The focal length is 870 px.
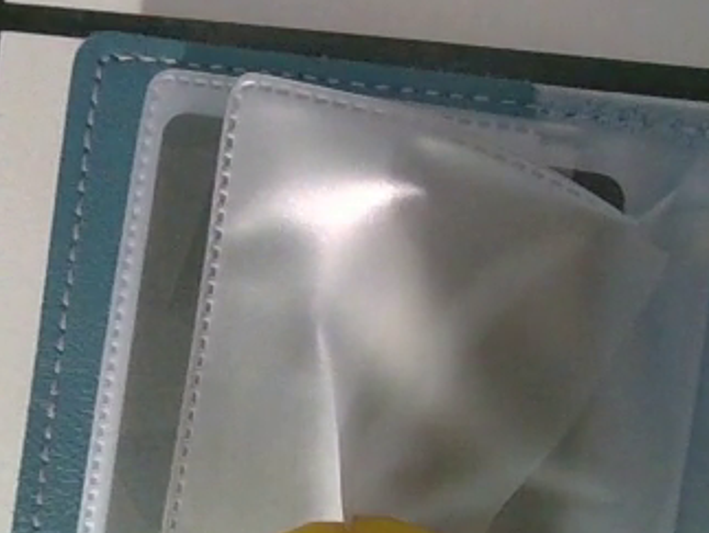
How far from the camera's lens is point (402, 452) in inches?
4.11

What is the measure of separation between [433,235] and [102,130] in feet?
0.155

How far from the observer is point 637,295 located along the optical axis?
3.99 inches

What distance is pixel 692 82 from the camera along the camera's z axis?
10.4cm

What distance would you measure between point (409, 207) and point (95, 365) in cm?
4.9

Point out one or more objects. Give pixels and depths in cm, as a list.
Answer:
- card holder (58, 376): 11.8 cm

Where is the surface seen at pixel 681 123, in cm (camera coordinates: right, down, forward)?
(3.9, -1.7, 10.3)

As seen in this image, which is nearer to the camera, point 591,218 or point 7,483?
point 591,218

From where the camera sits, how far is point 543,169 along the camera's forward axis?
10.0 cm

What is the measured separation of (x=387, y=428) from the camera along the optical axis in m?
0.104

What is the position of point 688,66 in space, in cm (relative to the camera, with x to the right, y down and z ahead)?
(4.0, -2.4, 10.4)

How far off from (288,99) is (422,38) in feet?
0.063

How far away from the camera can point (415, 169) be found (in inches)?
3.99

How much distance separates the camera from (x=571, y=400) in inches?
4.07

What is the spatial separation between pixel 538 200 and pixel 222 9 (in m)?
0.049

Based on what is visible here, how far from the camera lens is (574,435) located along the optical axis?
0.105m
